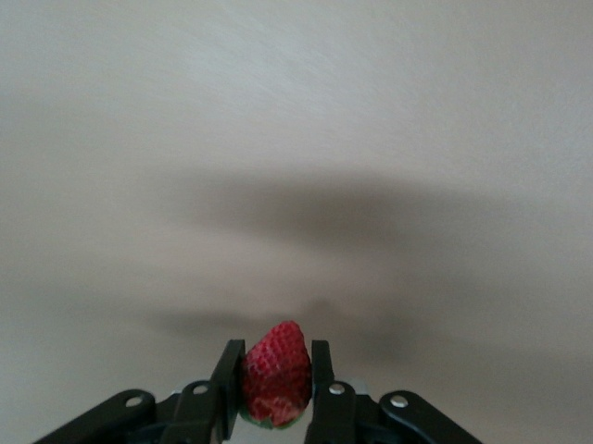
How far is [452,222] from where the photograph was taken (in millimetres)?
188

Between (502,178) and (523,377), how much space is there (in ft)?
0.396

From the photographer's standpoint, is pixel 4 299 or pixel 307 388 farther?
pixel 4 299

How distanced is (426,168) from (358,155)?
3.5 cm

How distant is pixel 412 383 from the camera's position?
214 mm

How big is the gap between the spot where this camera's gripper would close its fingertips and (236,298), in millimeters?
53

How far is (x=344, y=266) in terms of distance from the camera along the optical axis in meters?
0.198

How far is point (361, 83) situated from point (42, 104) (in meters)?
0.163

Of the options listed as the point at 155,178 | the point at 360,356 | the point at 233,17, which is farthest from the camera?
the point at 360,356

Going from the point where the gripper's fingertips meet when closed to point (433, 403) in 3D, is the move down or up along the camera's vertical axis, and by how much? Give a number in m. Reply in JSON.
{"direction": "down", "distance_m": 0.046}

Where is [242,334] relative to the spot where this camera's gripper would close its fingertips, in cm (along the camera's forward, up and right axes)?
(4.7, -0.2, -2.3)

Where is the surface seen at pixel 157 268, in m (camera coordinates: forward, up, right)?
(0.204, -0.024, -0.081)

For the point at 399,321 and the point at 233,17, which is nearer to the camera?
the point at 233,17

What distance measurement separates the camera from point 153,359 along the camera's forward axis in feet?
0.719

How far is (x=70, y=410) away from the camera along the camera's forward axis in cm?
23.2

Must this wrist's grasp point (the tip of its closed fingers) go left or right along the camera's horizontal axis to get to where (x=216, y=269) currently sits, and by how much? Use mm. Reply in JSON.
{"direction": "left", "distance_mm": 36}

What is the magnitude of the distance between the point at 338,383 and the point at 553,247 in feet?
0.480

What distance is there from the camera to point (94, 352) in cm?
22.0

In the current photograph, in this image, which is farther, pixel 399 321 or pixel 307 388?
pixel 399 321

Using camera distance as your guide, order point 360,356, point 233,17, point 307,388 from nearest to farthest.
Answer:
1. point 307,388
2. point 233,17
3. point 360,356

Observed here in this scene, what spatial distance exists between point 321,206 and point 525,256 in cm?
11.3

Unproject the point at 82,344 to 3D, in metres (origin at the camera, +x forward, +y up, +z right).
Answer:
(0.219, -0.073, -0.133)

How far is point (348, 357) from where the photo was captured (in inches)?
8.34

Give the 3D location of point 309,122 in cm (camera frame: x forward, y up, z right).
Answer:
(17.9, 5.2, 0.5)

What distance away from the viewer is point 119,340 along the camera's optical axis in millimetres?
217

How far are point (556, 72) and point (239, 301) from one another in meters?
0.197

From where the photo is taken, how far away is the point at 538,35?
164 mm
